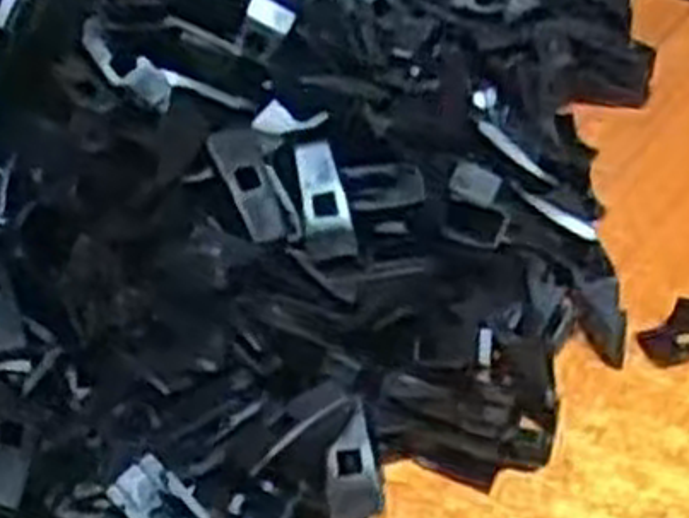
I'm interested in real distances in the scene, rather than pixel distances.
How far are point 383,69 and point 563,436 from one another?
15.8 cm

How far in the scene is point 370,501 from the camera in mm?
417

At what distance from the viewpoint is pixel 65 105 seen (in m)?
0.444

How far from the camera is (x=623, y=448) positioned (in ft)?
1.491

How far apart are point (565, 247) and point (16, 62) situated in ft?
0.707

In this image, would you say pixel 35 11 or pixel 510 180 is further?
pixel 510 180

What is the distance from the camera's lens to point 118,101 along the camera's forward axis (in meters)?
0.447

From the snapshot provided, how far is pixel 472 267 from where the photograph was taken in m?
0.488

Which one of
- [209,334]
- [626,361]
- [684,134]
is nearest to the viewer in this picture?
[209,334]

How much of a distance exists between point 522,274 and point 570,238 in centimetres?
3.4

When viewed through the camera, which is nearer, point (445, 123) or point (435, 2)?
point (445, 123)

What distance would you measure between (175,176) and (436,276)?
4.02 inches

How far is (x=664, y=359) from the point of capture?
488 millimetres

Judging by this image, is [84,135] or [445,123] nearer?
[84,135]

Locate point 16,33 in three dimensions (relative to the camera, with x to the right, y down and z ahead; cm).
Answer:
(-10.7, -7.4, 43.7)

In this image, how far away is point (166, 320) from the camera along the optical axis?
16.95 inches

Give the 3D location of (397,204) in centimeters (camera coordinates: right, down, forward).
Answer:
(1.9, -2.0, 48.2)

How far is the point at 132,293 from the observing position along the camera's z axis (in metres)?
0.429

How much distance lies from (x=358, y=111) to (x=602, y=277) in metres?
0.113

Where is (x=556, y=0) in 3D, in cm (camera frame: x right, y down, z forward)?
(10.4, -12.6, 66.1)

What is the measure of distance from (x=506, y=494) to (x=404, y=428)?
0.040 metres

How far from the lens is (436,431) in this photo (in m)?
0.441

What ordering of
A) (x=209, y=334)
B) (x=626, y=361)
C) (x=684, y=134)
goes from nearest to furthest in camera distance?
1. (x=209, y=334)
2. (x=626, y=361)
3. (x=684, y=134)
